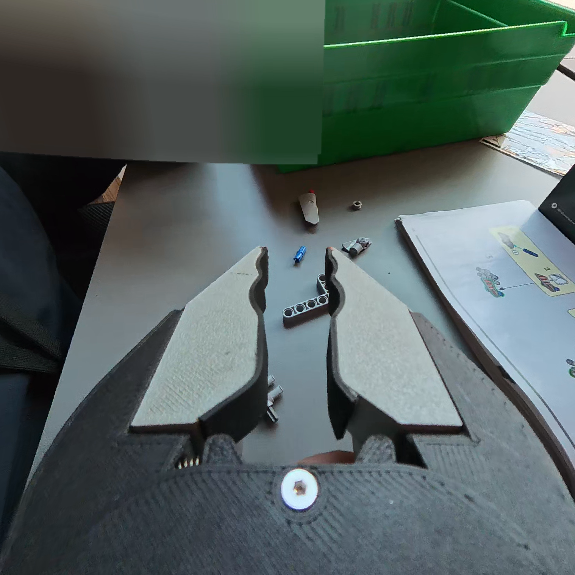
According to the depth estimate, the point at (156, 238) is 24.4 centimetres from the camera.
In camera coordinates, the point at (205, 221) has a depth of 25.5 centimetres.
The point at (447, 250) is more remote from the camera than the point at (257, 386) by 15.2 centimetres.
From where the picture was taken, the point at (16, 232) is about 21.9 centimetres away.
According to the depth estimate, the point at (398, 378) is 7.3 centimetres from the camera.
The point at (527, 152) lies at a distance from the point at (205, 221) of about 33.3 centimetres.
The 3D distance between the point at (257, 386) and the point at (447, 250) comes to 20.6 centimetres.
